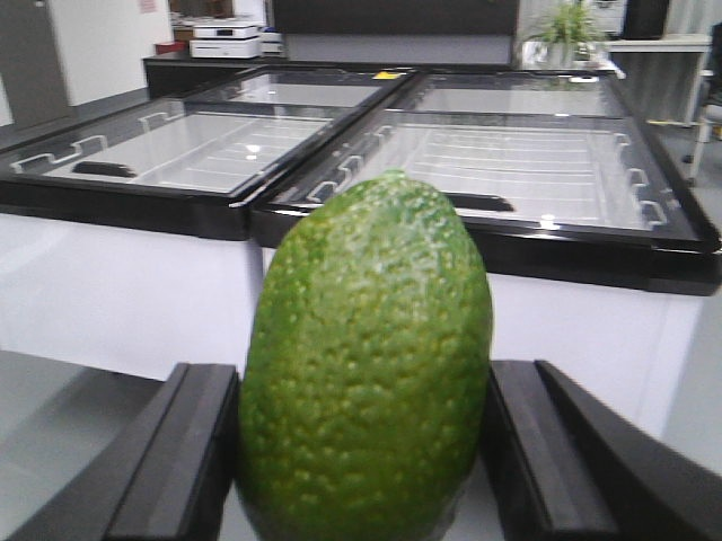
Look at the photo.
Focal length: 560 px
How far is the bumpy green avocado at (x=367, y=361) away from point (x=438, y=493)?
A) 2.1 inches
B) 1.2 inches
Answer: B)
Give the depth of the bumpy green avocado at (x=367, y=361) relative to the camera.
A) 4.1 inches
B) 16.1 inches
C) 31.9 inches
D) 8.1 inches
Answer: A)
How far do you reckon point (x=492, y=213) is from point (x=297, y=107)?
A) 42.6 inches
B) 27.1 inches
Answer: A)
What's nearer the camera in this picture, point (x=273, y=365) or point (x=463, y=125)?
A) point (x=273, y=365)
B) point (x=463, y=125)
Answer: A)
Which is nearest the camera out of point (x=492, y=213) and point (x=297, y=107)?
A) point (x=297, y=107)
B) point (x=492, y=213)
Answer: B)
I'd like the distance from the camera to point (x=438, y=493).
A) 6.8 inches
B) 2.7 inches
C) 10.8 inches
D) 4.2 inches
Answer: D)
